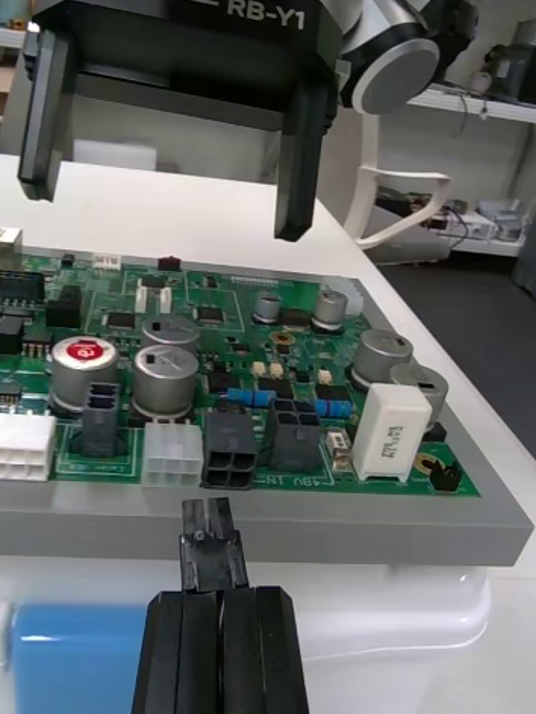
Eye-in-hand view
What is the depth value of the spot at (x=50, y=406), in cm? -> Approx. 16.4cm
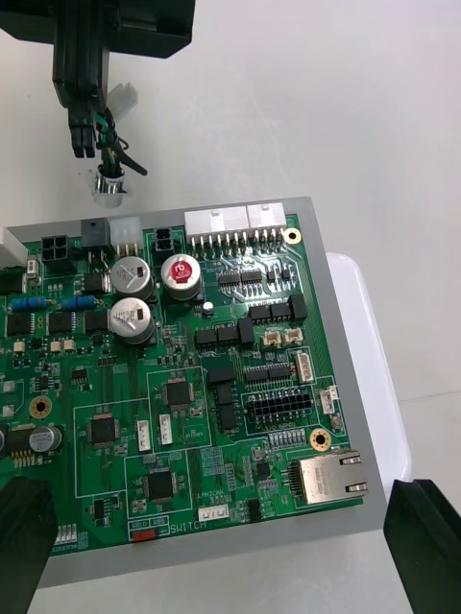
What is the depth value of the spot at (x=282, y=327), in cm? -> Approx. 17.7cm
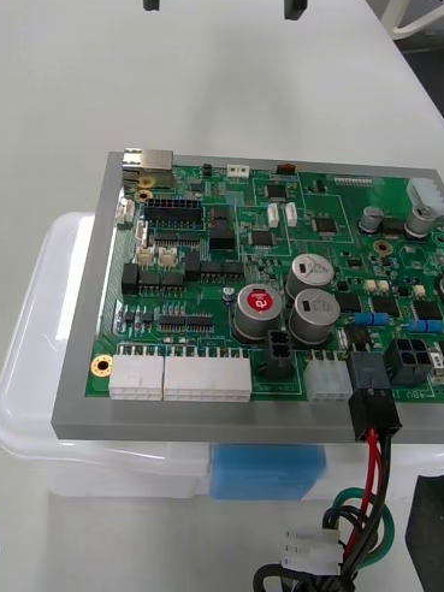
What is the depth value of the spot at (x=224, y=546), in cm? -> Approx. 28.5cm
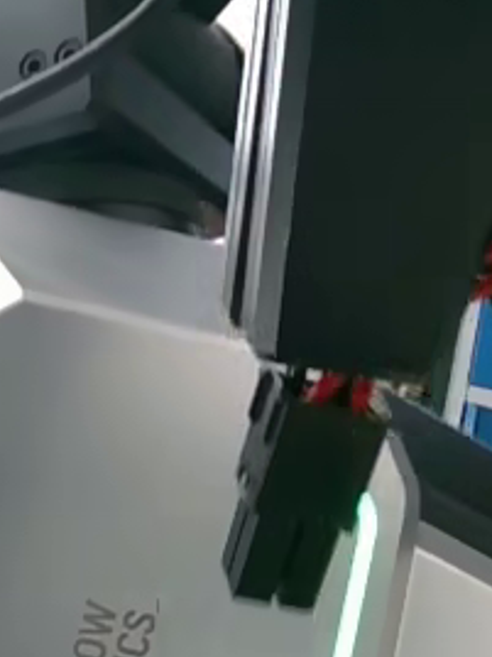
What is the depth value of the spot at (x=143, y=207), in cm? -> Approx. 29.9cm
